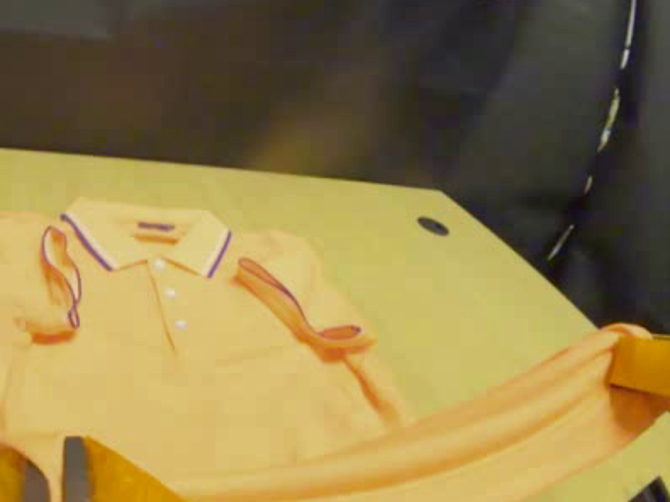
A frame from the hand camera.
1. Point (258, 41) closer than 100cm to the lens?
yes
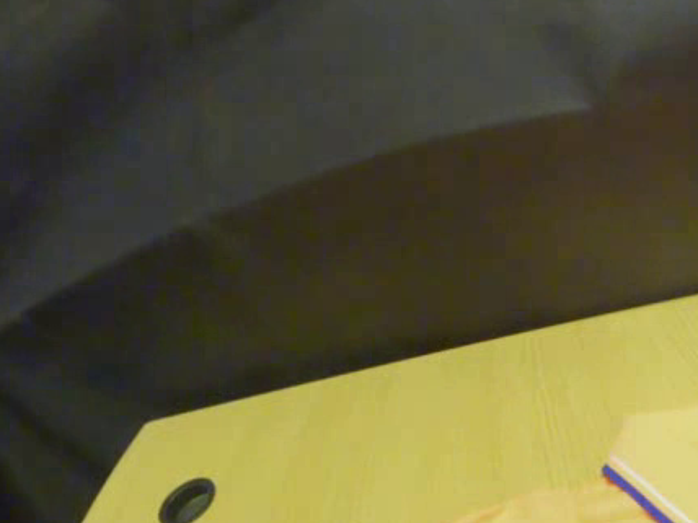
2. Point (400, 202) closer than 20cm to the lens?
no
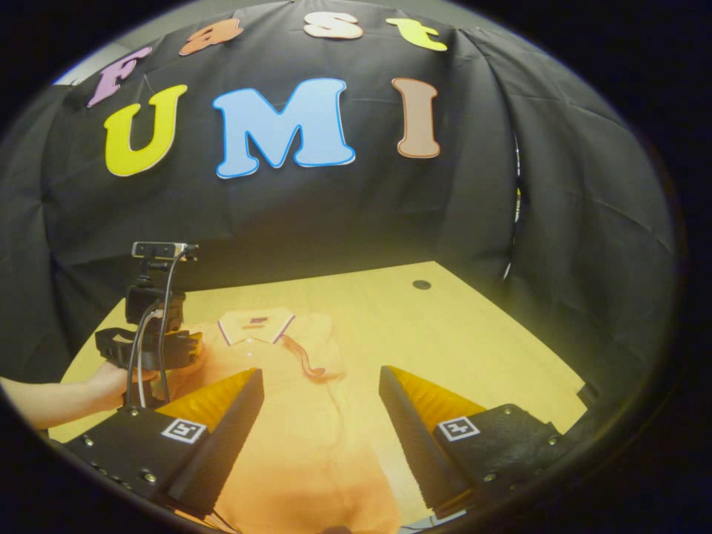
3. Point (265, 258) closer than 35cm to the lens?
no
